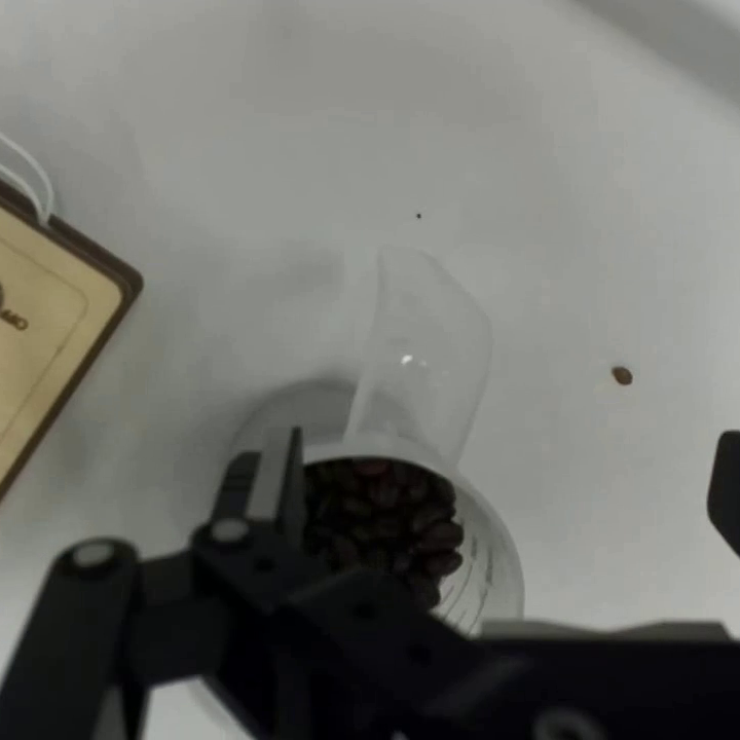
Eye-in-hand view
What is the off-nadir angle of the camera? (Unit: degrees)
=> 16
